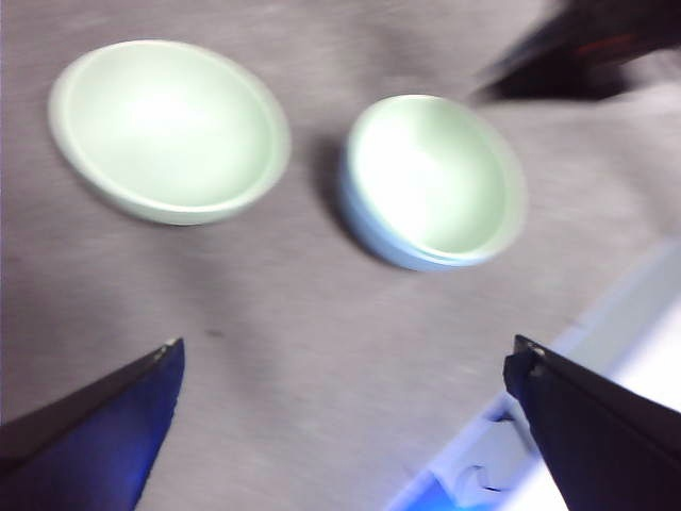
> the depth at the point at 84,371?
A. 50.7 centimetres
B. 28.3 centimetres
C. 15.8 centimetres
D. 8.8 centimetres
B.
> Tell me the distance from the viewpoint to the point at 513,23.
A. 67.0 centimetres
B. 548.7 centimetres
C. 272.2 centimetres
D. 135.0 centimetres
A.
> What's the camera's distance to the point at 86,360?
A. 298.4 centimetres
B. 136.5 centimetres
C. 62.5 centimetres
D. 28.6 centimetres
D.
